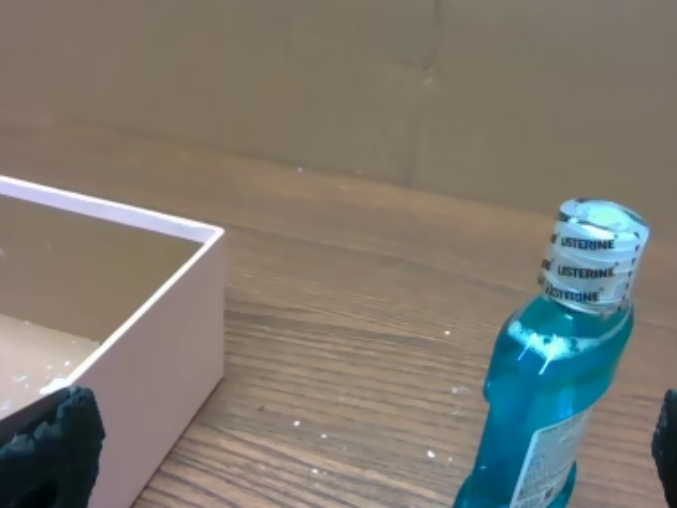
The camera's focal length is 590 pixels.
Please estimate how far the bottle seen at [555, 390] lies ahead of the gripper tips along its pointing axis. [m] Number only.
0.090

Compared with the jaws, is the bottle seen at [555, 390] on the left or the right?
right

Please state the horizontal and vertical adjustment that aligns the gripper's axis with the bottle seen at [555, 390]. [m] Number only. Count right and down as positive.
[0.066, 0.074]

